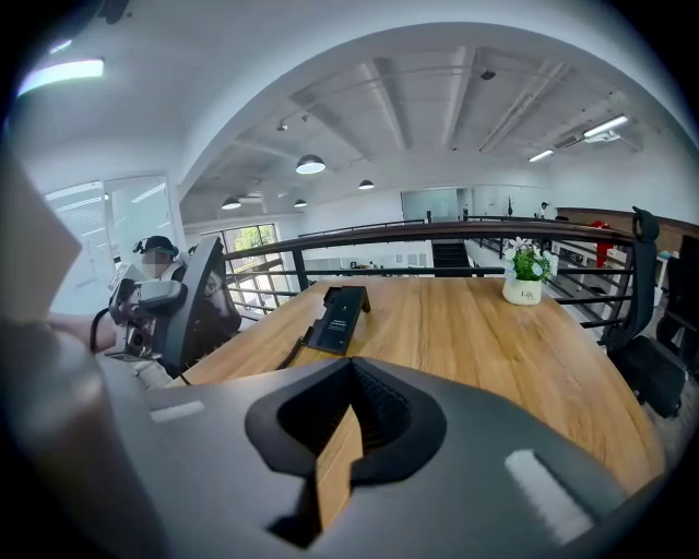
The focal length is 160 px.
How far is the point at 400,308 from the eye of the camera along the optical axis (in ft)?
1.677

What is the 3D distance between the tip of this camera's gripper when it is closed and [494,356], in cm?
35.6

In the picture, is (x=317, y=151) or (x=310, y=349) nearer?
(x=310, y=349)

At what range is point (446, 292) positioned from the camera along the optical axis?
56.3 cm

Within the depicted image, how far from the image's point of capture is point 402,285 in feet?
2.225

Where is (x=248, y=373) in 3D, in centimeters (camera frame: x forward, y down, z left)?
(31.3, 22.5, 24.1)

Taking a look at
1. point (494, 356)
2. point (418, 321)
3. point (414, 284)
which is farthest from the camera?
point (414, 284)

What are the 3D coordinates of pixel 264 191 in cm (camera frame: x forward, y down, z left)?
(479.6, -286.4, 293.5)

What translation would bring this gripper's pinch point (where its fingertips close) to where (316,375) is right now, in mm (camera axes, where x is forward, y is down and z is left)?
(-26, 0, 13)

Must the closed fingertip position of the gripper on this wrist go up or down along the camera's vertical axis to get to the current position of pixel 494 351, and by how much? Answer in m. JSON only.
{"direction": "down", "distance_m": 0.107}

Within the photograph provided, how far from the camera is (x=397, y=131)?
335.3cm

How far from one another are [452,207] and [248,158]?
6359 mm

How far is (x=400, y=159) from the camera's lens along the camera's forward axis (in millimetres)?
4474

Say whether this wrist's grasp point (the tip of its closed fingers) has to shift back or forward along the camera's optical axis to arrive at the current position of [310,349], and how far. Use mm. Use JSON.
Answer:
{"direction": "forward", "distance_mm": 276}

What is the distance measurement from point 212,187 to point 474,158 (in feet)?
25.441

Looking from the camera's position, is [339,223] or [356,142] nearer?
[356,142]

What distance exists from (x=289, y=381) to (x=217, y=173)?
5.610 m

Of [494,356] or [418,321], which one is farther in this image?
[418,321]

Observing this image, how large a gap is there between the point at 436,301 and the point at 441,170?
18.739 ft

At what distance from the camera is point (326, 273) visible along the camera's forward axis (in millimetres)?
1093

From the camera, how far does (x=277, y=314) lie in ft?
1.879

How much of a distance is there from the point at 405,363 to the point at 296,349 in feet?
0.848

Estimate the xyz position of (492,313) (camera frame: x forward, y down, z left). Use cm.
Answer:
(38.8, 10.7, -40.4)

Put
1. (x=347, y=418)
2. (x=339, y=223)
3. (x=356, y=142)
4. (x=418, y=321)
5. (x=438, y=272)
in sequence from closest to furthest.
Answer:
(x=347, y=418) < (x=418, y=321) < (x=438, y=272) < (x=356, y=142) < (x=339, y=223)

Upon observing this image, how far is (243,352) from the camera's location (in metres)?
0.384

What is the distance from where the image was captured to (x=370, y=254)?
17.740 feet

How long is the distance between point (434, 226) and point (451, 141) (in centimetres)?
487.7
